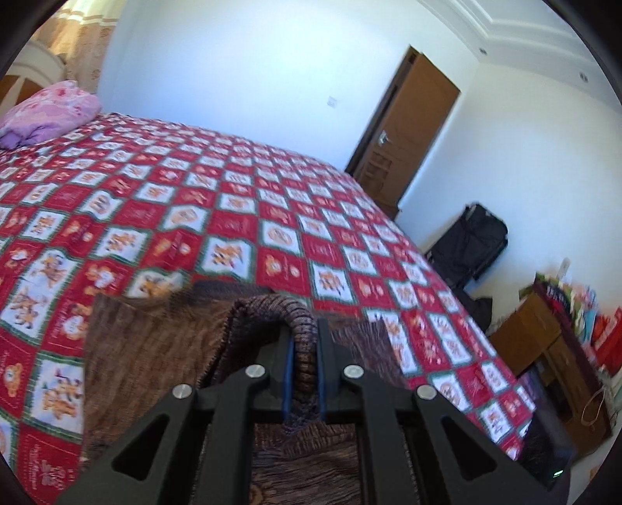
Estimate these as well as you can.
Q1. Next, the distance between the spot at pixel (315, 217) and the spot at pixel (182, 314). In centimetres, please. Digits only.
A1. 46.1

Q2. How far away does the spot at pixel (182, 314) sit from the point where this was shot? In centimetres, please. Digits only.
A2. 24.3

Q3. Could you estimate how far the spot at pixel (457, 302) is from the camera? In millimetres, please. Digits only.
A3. 587

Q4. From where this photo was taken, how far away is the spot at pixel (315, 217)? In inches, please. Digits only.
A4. 24.8

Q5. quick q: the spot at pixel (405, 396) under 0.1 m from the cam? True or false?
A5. true

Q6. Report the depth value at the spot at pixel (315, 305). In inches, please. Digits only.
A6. 14.6

